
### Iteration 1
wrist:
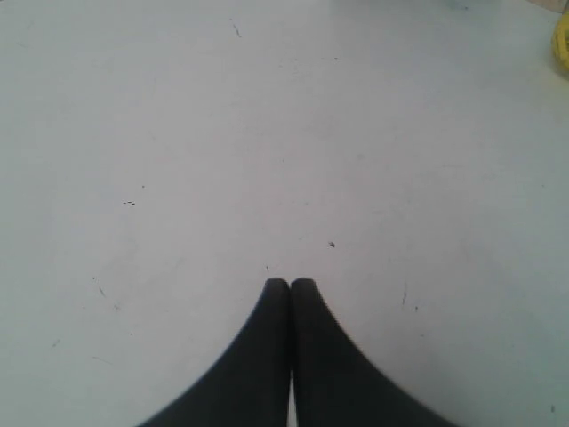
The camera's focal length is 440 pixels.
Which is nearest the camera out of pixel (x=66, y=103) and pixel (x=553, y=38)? Pixel (x=553, y=38).
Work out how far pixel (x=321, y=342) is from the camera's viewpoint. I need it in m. 0.084 m.

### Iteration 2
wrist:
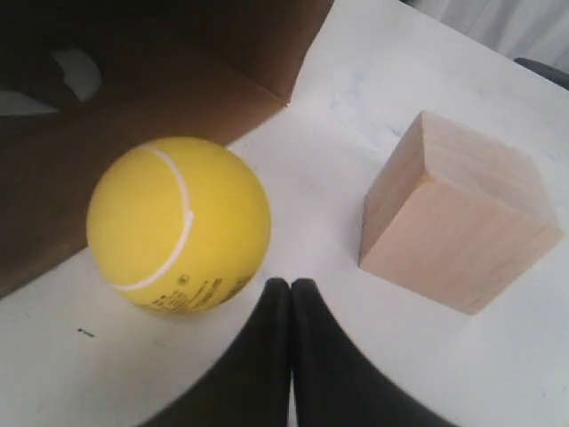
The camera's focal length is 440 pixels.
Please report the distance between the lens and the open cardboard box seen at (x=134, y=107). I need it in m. 0.224 m.
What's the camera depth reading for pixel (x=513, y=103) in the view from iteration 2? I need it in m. 0.459 m.
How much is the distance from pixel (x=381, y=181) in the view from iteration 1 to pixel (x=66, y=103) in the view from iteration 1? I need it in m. 0.284 m.

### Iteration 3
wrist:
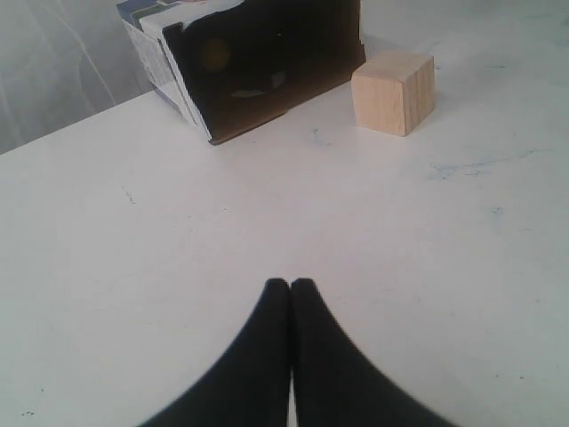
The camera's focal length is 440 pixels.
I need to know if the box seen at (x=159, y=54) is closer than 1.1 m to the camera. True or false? True.
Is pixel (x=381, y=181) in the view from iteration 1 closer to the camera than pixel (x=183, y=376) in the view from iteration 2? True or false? False.
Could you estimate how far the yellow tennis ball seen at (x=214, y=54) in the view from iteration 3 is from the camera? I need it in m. 0.461 m.
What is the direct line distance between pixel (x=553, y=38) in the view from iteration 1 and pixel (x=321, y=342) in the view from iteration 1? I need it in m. 0.340 m.
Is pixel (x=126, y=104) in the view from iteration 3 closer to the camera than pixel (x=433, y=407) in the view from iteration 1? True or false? False.
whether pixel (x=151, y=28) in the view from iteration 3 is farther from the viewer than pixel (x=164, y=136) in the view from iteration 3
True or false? False.
